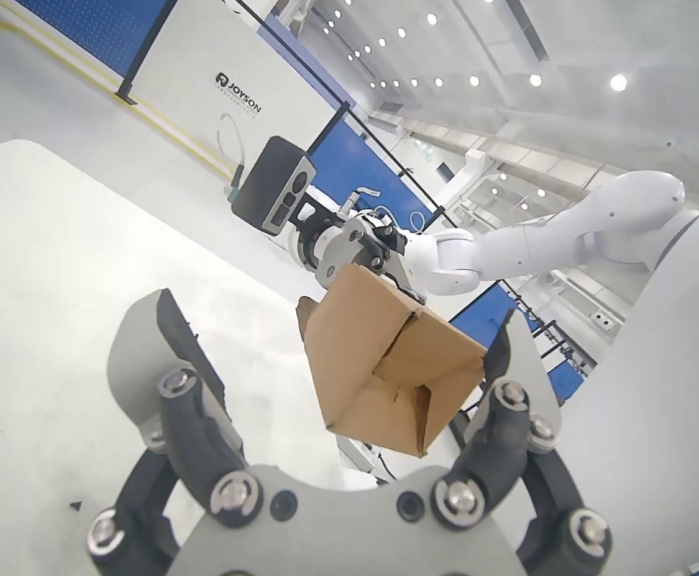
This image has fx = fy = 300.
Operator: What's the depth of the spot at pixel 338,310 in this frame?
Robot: About 20.3 centimetres
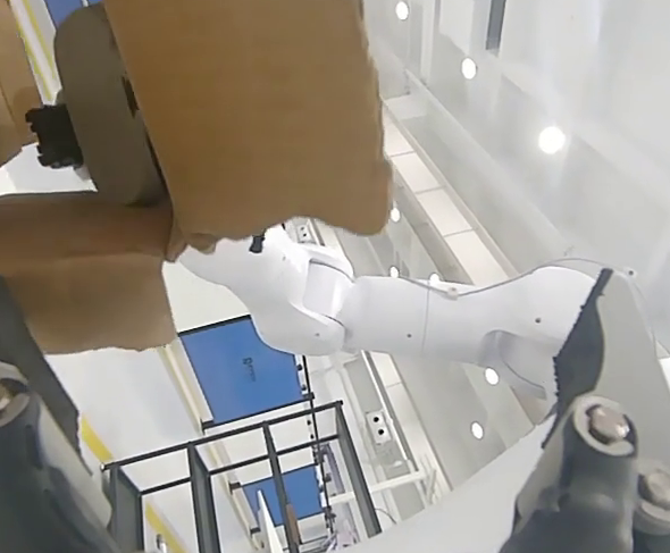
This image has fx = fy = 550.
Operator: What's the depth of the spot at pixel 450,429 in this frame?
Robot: About 598.8 centimetres
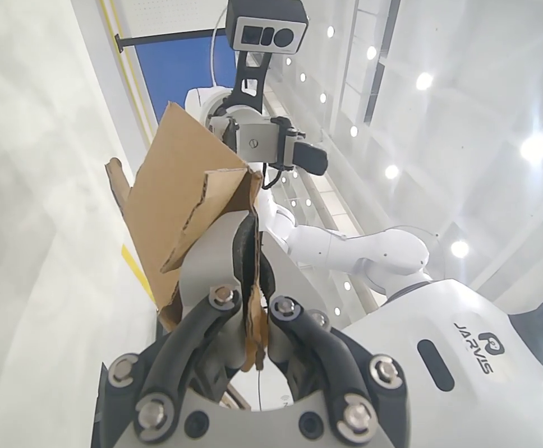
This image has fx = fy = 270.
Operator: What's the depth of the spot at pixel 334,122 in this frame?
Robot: About 635.4 centimetres
